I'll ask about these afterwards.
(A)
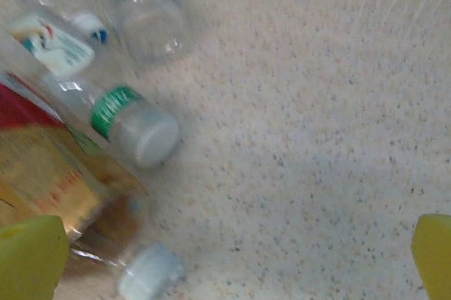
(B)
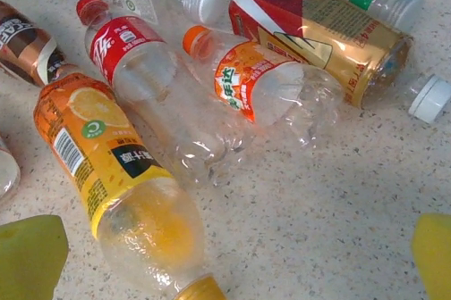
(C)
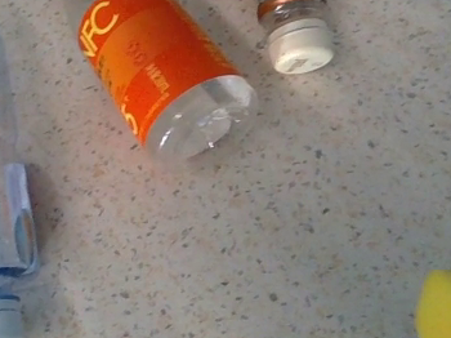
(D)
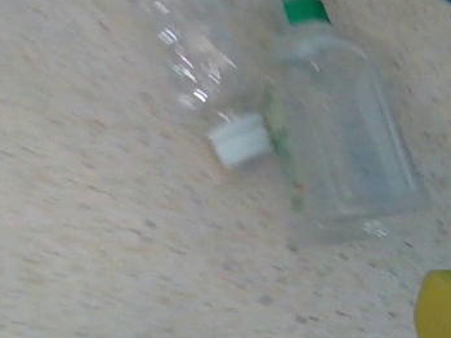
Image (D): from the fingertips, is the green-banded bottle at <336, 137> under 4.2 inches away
No

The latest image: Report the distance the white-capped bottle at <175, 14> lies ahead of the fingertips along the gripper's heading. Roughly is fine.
~8 inches

